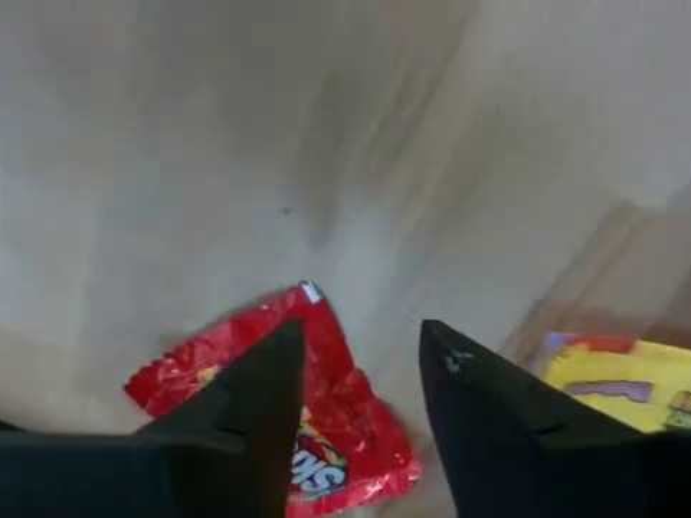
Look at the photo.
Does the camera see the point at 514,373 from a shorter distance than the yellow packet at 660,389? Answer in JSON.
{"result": true}
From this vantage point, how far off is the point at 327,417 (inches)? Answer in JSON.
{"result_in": 6.0}
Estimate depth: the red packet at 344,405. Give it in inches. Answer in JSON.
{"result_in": 6.0}
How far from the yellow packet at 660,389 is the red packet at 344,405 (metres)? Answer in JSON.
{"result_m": 0.091}
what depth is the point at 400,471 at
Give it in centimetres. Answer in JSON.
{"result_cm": 16.2}
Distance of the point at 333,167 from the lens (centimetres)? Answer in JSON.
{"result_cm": 12.0}
